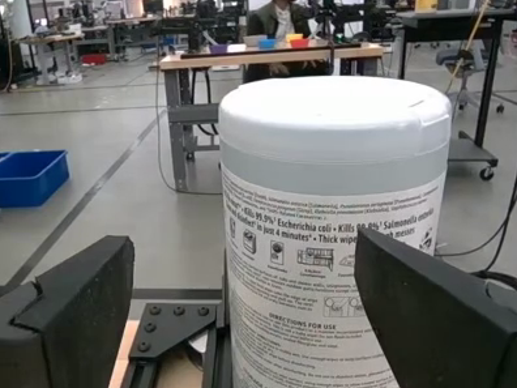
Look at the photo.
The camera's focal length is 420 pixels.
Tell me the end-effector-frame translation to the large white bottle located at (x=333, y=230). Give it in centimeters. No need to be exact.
4 cm right, 3 cm down, 6 cm forward
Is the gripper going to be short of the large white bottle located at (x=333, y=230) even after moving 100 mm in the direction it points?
no
